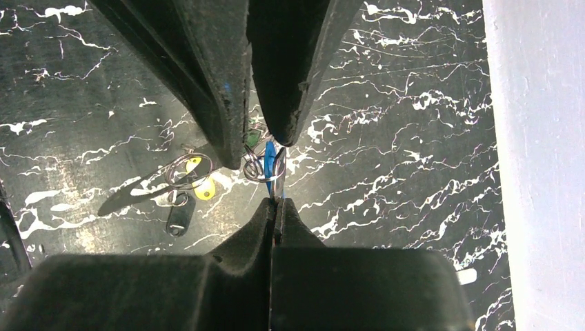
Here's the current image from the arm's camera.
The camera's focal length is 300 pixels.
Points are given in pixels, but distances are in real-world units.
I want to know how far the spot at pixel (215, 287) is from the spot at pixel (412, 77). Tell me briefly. About 0.486m, straight-line.
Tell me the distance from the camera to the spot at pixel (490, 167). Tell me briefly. The depth is 0.551m.
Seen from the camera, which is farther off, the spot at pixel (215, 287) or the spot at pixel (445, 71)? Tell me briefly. The spot at pixel (445, 71) is the farther one.
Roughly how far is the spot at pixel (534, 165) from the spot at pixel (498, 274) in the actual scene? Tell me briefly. Looks like 0.219m.
